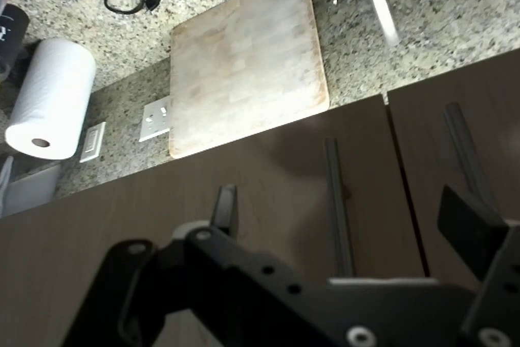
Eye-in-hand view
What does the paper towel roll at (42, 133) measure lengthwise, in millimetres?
Roughly 322 mm.
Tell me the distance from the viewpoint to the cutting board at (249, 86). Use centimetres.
Roughly 80.2 cm.
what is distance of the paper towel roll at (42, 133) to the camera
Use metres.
Roughly 0.904 m.
